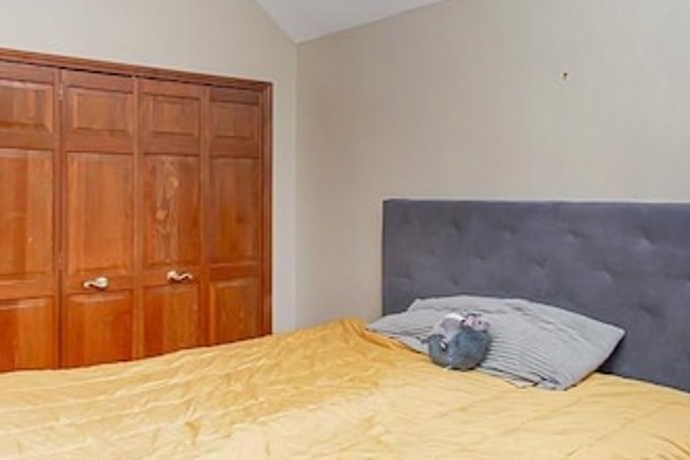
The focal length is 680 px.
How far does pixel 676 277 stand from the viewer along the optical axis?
2.21m

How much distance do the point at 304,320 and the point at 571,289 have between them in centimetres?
196

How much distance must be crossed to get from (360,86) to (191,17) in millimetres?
968

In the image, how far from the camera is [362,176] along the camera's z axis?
143 inches

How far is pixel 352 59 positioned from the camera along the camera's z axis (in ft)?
12.0

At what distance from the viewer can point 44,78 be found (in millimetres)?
3248

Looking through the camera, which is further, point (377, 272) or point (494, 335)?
point (377, 272)

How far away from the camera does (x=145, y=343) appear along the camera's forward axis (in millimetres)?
3623

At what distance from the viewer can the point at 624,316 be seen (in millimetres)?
2370

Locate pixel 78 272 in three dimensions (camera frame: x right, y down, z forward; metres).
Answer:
(-1.27, 0.20, 3.40)

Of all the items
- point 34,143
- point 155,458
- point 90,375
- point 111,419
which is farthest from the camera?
point 34,143

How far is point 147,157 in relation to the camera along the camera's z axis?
3.57m

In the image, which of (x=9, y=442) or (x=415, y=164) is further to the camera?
(x=415, y=164)

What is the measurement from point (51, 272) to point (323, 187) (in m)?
1.45

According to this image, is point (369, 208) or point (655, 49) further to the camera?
point (369, 208)

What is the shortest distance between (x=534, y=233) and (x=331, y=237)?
1.48 metres

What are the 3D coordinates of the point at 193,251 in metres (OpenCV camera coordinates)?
(-0.80, 0.11, 3.75)

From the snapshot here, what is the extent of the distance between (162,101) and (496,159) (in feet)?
5.86

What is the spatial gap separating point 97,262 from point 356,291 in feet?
4.33

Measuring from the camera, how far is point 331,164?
3.85 m

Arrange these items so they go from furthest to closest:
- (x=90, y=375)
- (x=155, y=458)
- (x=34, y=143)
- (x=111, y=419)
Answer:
(x=34, y=143) > (x=90, y=375) > (x=111, y=419) > (x=155, y=458)

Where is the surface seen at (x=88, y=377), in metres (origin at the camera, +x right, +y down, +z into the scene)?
(-0.86, 0.50, 2.43)

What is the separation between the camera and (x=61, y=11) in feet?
10.7
